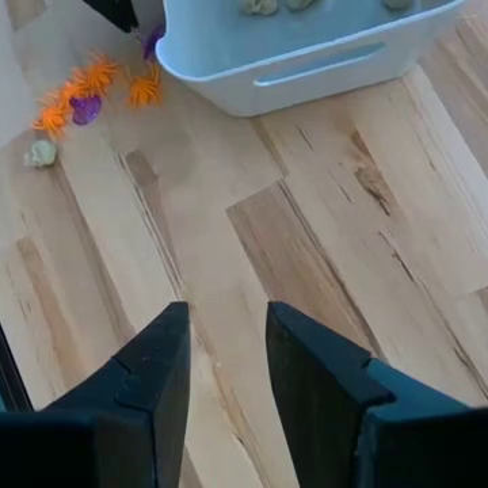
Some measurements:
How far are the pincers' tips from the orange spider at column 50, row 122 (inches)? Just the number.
9.6
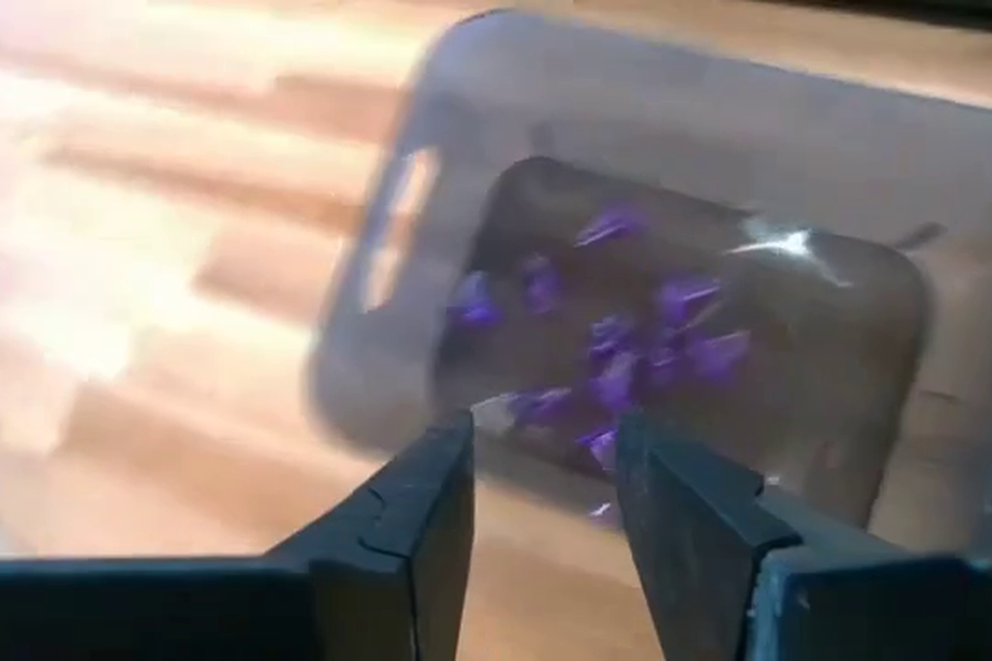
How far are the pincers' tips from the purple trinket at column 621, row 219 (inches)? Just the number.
6.2
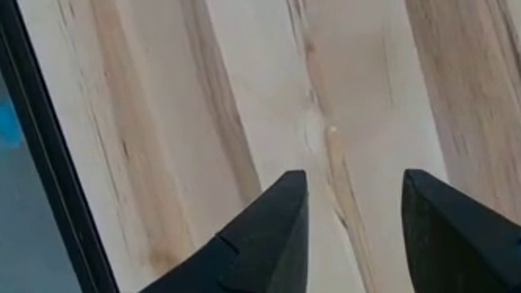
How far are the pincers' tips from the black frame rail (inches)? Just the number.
8.5
